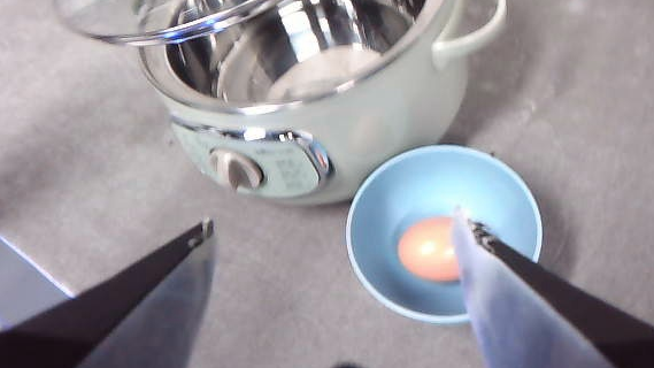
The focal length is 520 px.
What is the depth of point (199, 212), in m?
0.443
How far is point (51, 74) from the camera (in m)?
0.614
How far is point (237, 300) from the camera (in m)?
0.385
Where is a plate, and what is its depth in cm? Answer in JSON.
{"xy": [479, 192], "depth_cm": 36.2}
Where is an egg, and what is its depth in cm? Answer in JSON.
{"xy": [430, 248], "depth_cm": 33.7}
